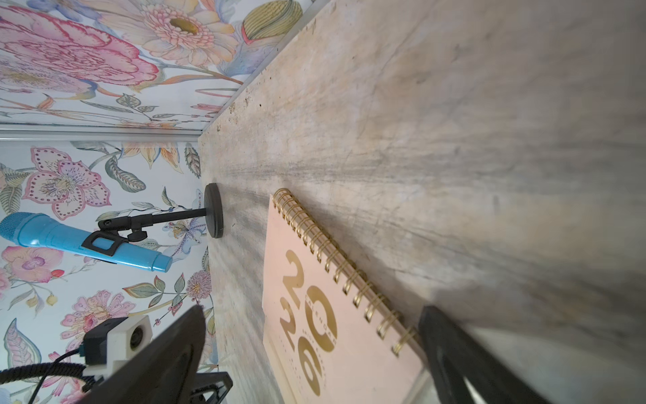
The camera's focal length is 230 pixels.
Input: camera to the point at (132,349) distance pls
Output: 230 mm
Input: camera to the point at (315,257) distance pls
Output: 141 mm
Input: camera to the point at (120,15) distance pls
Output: 179 mm
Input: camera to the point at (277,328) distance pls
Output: 215 mm
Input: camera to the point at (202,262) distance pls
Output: 726 mm
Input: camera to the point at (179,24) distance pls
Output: 193 mm
